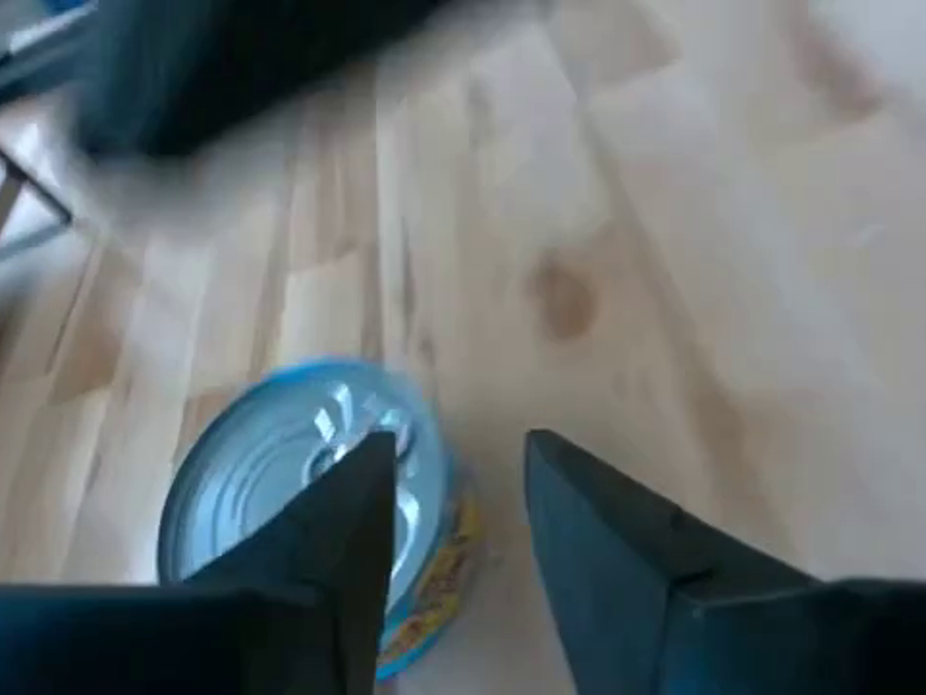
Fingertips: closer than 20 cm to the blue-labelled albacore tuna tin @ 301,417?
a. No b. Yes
b. Yes
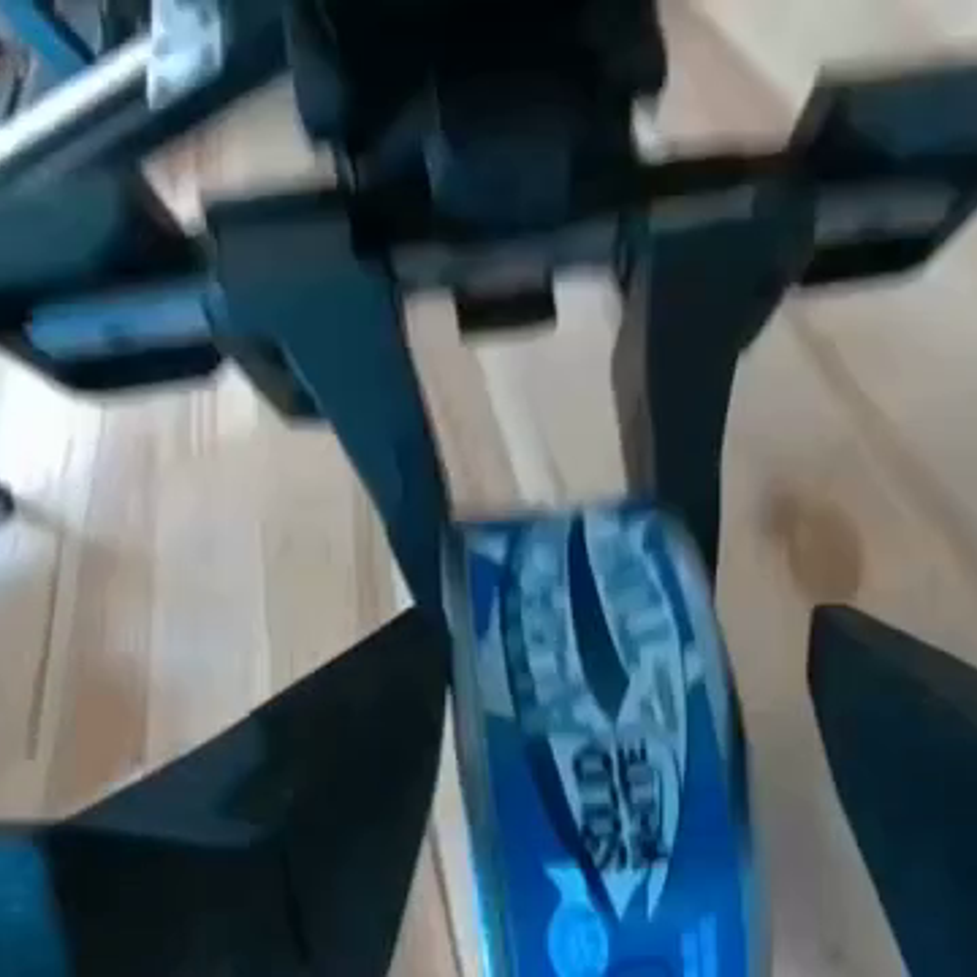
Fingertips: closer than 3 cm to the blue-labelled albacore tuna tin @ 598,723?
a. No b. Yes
b. Yes
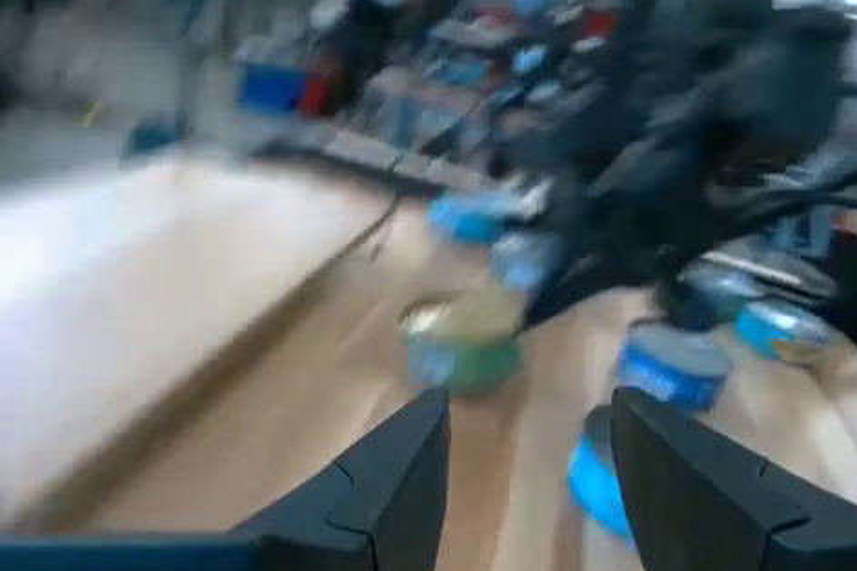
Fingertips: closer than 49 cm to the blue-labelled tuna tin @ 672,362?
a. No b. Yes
b. Yes
